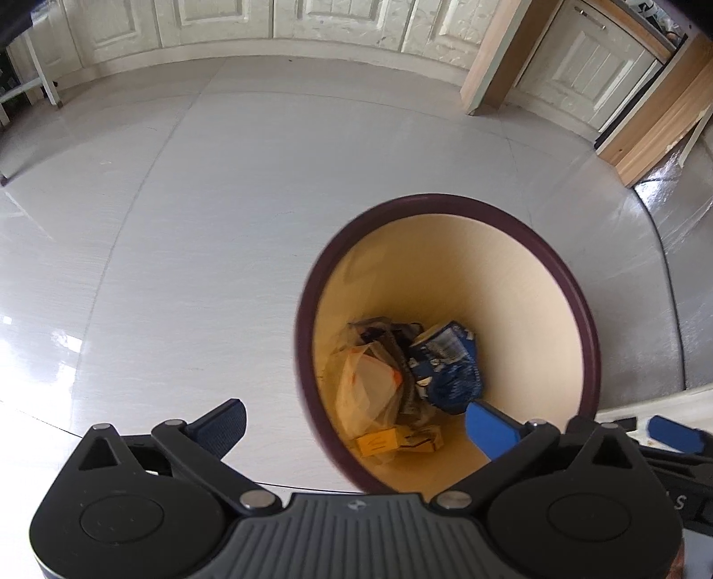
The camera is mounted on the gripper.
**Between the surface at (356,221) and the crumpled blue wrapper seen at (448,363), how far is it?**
Somewhere around 210 mm.

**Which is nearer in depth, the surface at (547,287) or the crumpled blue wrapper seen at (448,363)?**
Pretty sure it's the surface at (547,287).

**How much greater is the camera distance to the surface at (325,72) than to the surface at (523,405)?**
About 362 mm.

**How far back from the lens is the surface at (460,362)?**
About 365 mm from the camera.

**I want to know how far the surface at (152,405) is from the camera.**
Approximately 392 mm.

